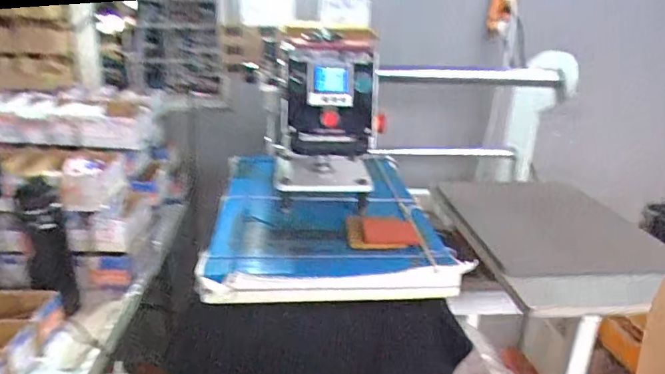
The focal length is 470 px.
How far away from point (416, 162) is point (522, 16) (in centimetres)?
53.0

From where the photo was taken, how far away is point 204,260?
29.80 inches

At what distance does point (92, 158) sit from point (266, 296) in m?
0.621

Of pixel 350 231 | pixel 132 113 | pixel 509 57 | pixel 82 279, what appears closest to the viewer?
pixel 350 231

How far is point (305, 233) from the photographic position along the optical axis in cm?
86.0

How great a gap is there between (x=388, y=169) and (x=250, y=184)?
45.1 cm

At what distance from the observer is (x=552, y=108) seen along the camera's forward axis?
1290 mm

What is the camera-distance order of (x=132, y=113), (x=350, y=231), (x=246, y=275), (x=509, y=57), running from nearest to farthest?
(x=246, y=275) → (x=350, y=231) → (x=132, y=113) → (x=509, y=57)

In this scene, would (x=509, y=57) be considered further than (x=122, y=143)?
Yes

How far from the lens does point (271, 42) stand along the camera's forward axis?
37.49 inches

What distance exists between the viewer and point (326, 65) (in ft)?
2.531

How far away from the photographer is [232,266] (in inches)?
29.32

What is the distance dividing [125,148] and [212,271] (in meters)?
0.576

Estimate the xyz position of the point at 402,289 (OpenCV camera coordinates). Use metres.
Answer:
(0.112, 0.165, 0.751)

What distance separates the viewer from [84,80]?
1.451 m

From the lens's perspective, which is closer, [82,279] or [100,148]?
[82,279]

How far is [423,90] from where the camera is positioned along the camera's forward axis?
1336 mm

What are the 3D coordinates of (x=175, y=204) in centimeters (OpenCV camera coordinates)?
(-45.8, 5.2, 136.3)

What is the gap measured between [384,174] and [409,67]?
15.31 inches

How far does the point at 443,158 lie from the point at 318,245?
0.854m

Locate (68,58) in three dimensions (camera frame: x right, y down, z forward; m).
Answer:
(-0.793, -0.386, 1.406)

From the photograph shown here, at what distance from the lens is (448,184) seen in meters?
1.416
